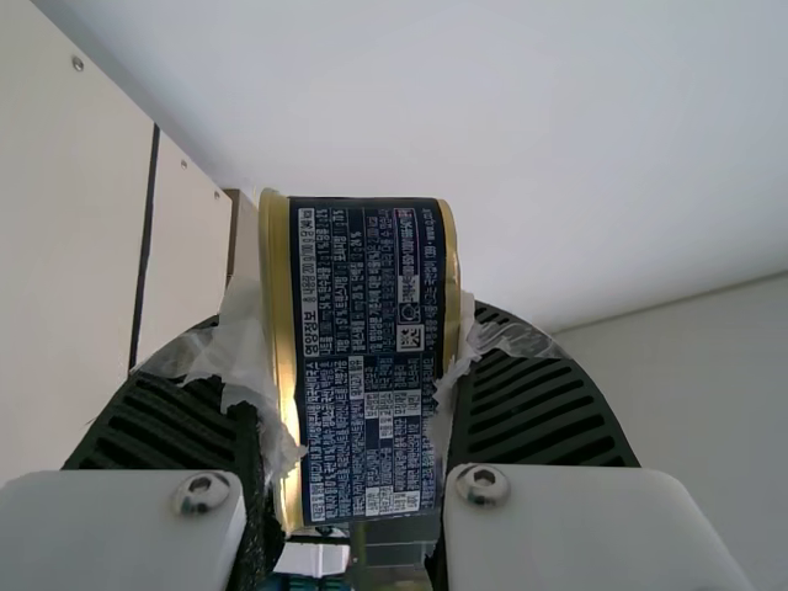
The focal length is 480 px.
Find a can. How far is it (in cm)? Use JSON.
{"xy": [360, 273], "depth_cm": 10.7}
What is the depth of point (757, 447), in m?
1.33
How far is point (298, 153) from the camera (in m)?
0.79
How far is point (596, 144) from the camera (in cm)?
74.0
